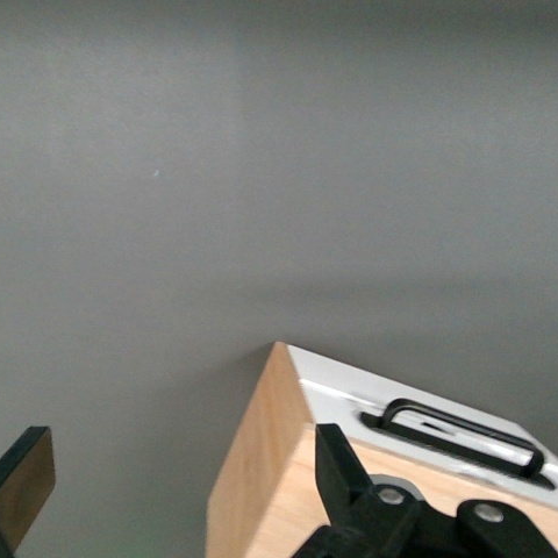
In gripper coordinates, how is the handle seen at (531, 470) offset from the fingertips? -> right: 0.322 metres / down: 0.144 metres / forward: 0.264 metres
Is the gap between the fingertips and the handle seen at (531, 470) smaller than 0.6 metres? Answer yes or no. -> yes
